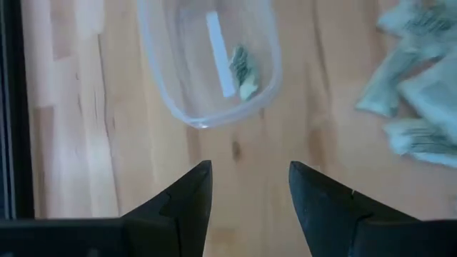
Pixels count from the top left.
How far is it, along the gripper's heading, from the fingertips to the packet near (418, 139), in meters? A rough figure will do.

0.05 m.

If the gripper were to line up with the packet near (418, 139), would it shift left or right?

Right.

